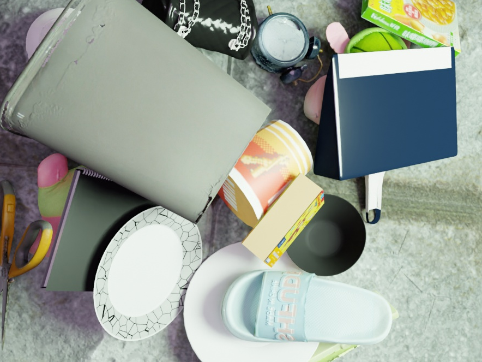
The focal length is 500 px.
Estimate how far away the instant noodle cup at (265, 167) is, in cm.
73.4
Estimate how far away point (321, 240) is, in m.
0.749
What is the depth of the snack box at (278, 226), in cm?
71.7
